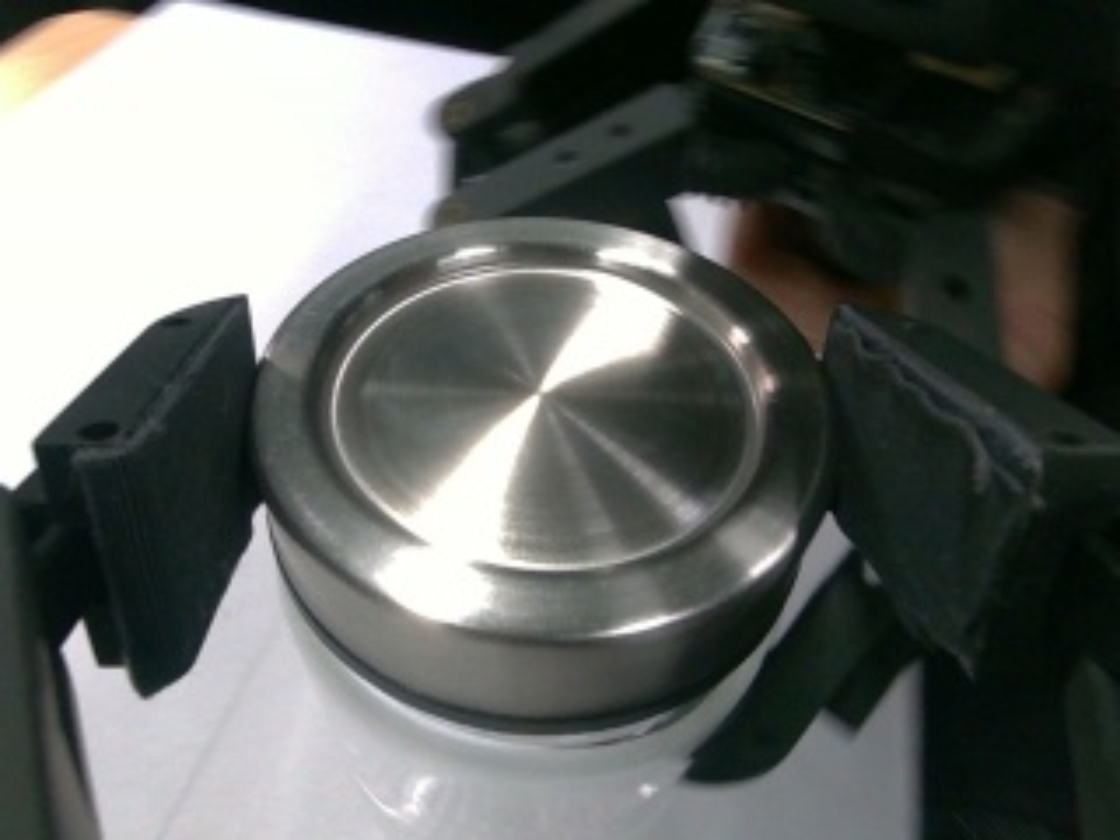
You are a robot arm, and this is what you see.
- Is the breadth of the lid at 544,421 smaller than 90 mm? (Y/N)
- Y
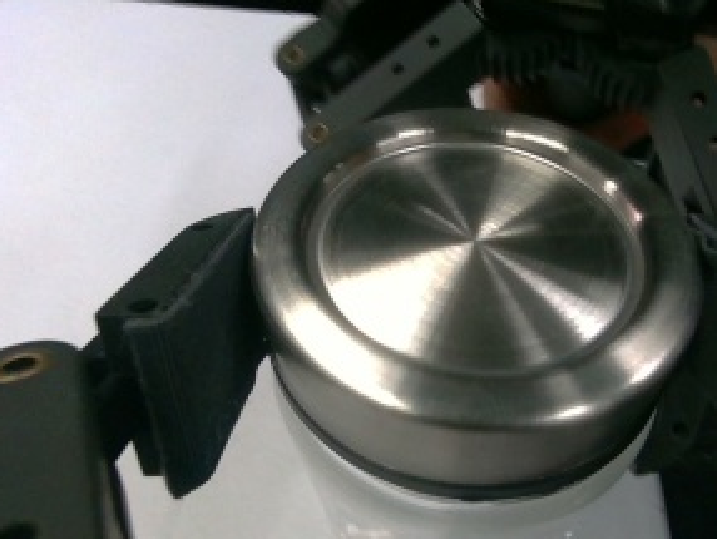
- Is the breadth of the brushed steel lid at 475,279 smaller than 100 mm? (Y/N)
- Y
